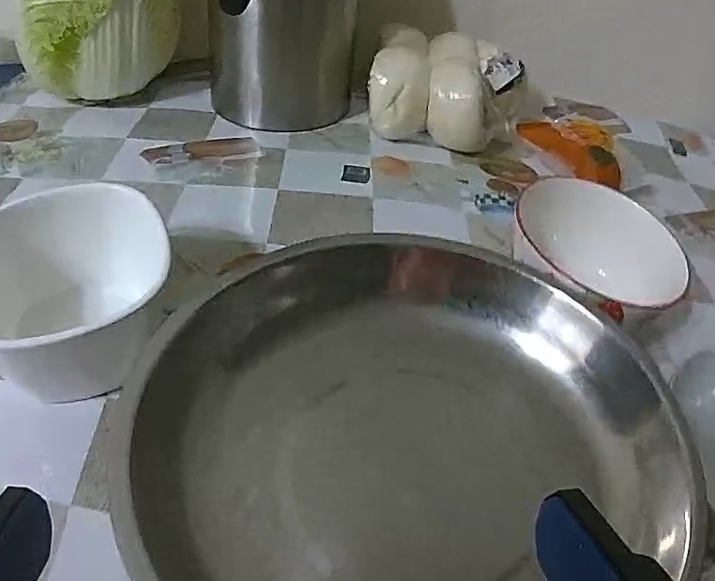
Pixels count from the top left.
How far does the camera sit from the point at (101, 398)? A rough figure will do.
Around 26 cm.
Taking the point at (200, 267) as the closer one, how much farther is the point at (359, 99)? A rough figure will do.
Around 19 cm.
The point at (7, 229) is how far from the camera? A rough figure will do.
Around 26 cm.
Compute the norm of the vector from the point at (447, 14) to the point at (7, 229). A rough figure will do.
Around 46 cm.
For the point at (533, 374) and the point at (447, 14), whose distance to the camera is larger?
The point at (447, 14).
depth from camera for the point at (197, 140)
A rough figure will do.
Around 44 cm.
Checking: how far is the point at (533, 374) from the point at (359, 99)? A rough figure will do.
Around 34 cm.
